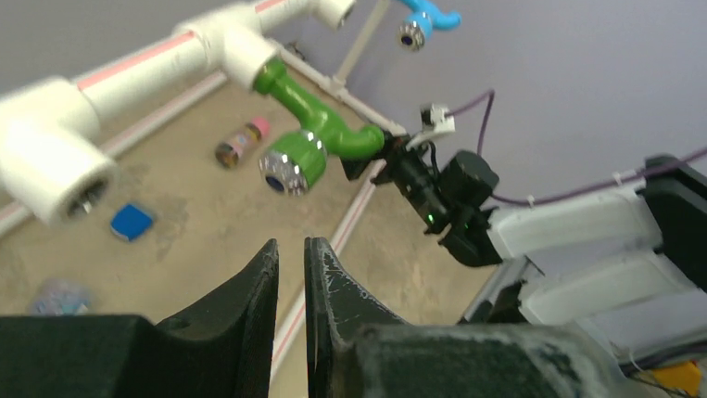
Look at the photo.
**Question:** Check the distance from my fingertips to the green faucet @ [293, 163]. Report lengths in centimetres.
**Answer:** 9.9 centimetres

